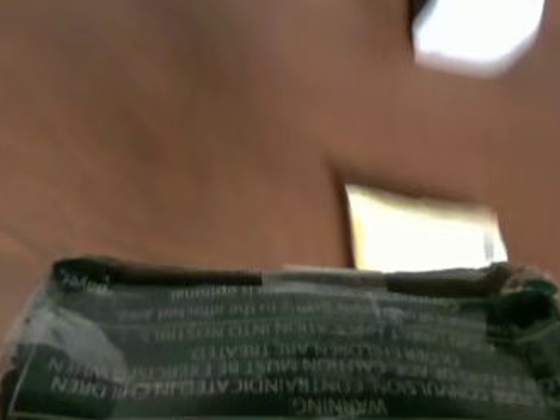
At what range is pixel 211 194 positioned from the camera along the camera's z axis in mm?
377

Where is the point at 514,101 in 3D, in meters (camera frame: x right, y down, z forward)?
(0.199, -0.092, 0.473)

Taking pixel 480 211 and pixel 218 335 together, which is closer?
pixel 218 335

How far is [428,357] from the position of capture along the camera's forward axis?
67mm

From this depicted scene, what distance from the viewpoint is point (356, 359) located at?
2.58 inches

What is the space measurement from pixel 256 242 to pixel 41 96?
0.17m

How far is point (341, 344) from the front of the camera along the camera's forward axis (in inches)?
2.65

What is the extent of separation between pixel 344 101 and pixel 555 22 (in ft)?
0.77

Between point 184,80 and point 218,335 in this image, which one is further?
point 184,80

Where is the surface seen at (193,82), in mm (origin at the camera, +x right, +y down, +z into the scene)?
(-61, -90, 389)

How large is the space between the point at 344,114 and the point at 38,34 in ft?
0.72

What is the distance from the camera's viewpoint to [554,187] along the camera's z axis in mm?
467

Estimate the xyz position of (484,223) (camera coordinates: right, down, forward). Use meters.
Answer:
(0.144, 0.010, 0.391)

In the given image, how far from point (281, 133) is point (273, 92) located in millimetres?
31

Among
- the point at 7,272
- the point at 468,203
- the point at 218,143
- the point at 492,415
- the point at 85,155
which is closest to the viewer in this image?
the point at 492,415

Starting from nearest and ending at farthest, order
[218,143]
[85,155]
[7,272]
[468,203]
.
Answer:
[7,272] < [85,155] < [218,143] < [468,203]

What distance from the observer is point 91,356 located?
0.07 m

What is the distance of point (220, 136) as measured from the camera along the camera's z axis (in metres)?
0.39

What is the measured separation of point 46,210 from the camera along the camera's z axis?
1.125ft

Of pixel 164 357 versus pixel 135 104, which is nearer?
pixel 164 357

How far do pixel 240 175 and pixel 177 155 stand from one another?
4.5 cm

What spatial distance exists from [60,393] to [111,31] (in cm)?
36.0

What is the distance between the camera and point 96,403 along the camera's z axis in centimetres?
6.0
